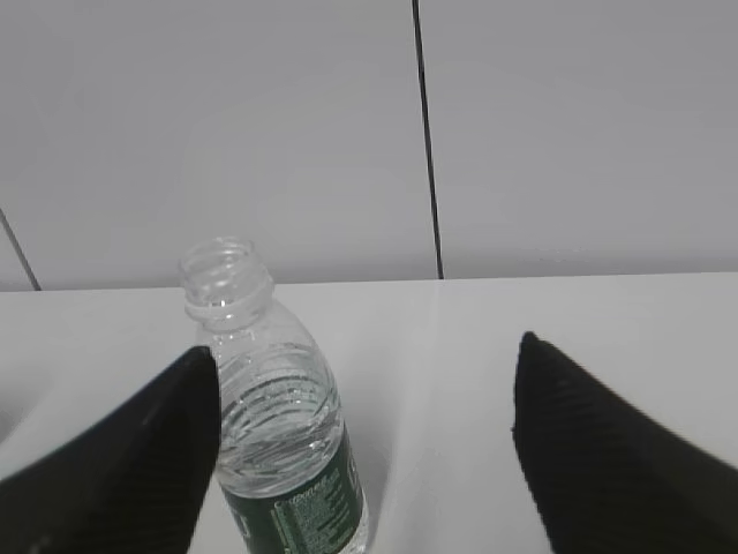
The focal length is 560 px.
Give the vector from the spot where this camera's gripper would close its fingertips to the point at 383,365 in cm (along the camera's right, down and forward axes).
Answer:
(0.9, 5.2, 28.2)

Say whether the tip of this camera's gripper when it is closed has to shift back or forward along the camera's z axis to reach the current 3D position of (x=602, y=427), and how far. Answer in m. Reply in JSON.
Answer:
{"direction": "back", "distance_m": 0.037}

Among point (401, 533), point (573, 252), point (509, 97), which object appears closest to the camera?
point (401, 533)

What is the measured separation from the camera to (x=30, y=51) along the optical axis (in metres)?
0.451

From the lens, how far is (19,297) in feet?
1.866

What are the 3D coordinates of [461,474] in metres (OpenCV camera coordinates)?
(0.050, 0.122, 0.317)

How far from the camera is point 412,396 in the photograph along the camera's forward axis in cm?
37.4

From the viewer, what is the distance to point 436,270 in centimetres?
50.4

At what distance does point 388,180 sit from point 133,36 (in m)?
0.223

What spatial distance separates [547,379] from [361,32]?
0.357 metres

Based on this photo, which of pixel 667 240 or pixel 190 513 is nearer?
pixel 190 513

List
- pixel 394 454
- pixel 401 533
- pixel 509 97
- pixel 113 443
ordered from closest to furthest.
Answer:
pixel 113 443 → pixel 401 533 → pixel 394 454 → pixel 509 97

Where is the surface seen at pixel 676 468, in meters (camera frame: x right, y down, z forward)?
(0.039, 0.027, 0.073)

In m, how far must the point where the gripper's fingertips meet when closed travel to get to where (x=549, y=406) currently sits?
0.039

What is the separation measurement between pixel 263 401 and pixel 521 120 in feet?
0.974

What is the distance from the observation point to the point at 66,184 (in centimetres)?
51.5

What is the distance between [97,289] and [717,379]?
0.543m

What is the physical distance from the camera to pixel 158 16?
422 millimetres

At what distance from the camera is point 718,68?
1.258ft

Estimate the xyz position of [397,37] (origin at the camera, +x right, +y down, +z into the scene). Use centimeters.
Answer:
(1.8, -15.5, 40.4)

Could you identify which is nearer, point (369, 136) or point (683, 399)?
point (683, 399)

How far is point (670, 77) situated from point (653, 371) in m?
0.199

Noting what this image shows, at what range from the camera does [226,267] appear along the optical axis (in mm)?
208

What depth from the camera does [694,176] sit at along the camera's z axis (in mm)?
425

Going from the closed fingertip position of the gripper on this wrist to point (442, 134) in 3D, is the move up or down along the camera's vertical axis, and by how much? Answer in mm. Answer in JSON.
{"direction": "up", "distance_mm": 119}

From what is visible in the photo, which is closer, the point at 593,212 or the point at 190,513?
the point at 190,513

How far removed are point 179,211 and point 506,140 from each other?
11.52 inches
